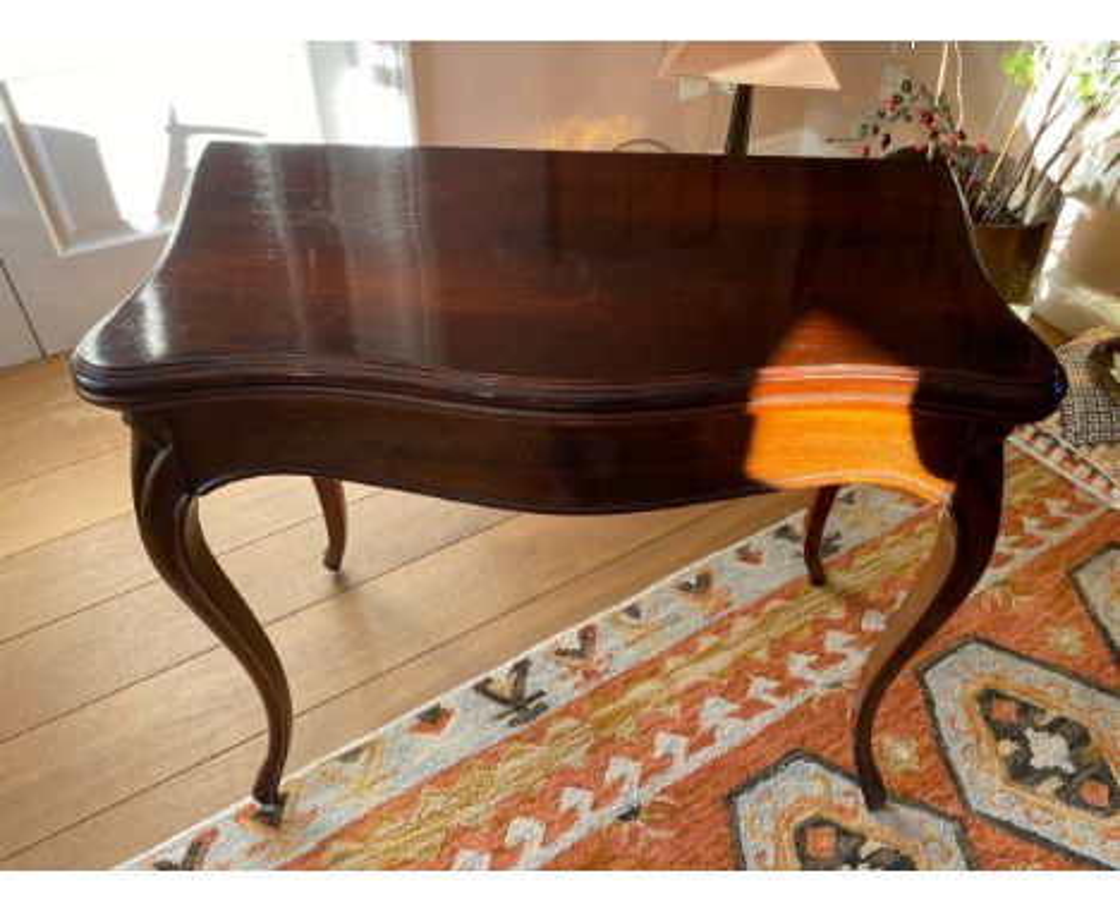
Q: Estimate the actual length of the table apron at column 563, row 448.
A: Best guess, 77 cm.
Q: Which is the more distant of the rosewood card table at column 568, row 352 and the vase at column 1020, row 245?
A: The vase is further away.
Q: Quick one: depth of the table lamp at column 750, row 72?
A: That's 164 cm.
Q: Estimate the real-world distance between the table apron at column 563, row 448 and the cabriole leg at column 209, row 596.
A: They're about 41 cm apart.
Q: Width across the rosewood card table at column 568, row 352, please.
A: Roughly 91 cm.
